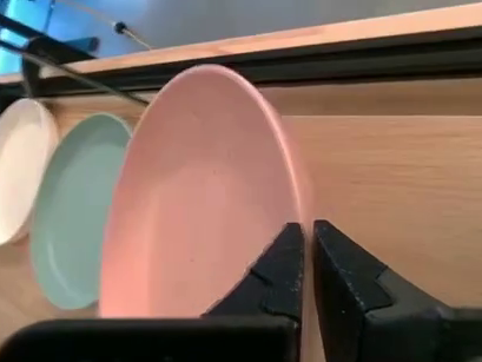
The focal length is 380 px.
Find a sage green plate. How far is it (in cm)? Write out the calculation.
Position in the image: (72, 203)
Edges: (55, 304), (94, 116)
Apparent size = sqrt((94 - 55)**2 + (304 - 116)**2) = 192 px
Real size ~ 18.8 cm
Distance = focal length * real size / apparent size = 380 * 18.8 / 192 = 37.2 cm
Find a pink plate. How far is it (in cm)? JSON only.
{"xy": [211, 191], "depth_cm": 18.0}
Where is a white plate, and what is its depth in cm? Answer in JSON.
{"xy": [22, 140], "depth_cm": 51.5}
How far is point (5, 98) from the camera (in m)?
0.558
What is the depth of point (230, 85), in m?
0.153
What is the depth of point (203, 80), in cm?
16.5
